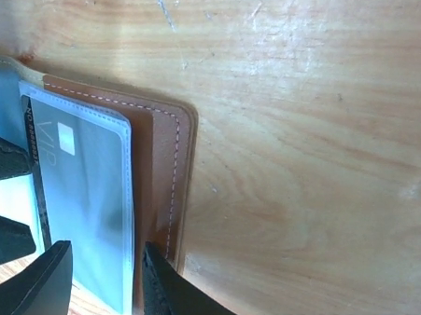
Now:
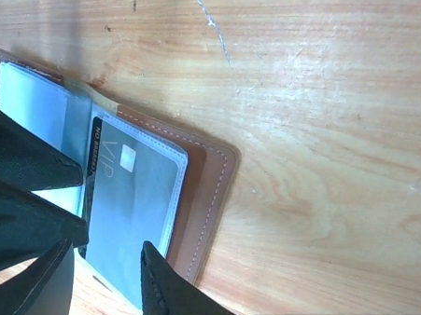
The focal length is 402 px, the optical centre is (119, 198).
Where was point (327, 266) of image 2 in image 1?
[305, 280]
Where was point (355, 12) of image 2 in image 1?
out of view
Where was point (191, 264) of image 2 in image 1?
hidden
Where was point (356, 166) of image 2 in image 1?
[338, 162]
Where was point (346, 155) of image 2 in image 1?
[325, 147]
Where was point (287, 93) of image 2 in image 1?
[245, 66]
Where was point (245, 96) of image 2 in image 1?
[195, 71]
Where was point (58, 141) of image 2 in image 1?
out of view
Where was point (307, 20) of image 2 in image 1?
out of view
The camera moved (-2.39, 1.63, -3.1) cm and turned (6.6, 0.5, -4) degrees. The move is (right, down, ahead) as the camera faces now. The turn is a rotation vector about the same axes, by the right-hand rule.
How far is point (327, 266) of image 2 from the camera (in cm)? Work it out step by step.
Match in image 1: (305, 280)
Lens distortion: small
Without the rotation = (305, 280) rotated by (-6.6, -0.5, 4) degrees = (299, 342)
Disparity in y = 342 - 266 = 76 px
Pixels from centre = 342 - 198 = 144 px
Depth = (focal length * move down - pixels from centre * move ahead) / disparity = (402 * 1.63 - 144 * (-3.1)) / 76 = (655.26 - (-446.4)) / 76 = 1101.66 / 76 = 14.5 cm
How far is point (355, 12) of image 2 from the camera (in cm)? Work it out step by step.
Match in image 1: out of view, so can't triangulate
Estimated depth ≈ 11.5 cm
